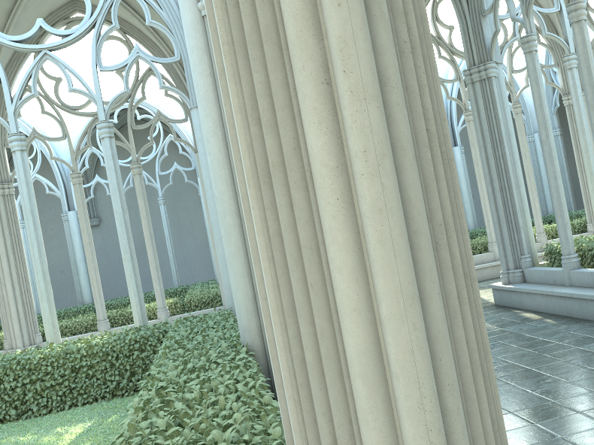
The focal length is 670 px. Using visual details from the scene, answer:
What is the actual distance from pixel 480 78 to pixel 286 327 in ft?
32.4

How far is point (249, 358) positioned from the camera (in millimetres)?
5281

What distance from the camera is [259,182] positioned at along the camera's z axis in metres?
2.13

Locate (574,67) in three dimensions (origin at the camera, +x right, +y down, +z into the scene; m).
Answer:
(4.85, -2.71, 11.43)

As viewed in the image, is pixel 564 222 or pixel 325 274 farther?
pixel 564 222

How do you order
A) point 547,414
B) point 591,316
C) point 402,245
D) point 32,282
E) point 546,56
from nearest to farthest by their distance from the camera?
point 402,245 → point 547,414 → point 591,316 → point 32,282 → point 546,56

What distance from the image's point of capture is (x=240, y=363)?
4.96 metres

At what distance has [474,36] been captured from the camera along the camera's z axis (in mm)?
11115

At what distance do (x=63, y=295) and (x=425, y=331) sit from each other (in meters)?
26.7

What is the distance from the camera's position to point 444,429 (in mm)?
1971

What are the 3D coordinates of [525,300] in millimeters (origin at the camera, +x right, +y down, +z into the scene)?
(3604, 1225, 10320)

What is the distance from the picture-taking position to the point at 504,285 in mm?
11048

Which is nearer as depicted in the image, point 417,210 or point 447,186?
point 417,210

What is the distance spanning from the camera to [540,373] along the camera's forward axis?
6.51 metres

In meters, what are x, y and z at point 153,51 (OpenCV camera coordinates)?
(-3.19, -3.82, 15.10)

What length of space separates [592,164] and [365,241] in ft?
35.1

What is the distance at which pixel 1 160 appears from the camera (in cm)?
1456

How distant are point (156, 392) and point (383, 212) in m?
3.32

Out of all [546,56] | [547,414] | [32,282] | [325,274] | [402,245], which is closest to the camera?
[402,245]

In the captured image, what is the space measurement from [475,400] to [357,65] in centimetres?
111

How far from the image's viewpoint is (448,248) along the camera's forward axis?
7.01ft

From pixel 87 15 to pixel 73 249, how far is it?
13739mm

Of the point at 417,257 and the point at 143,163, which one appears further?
the point at 143,163
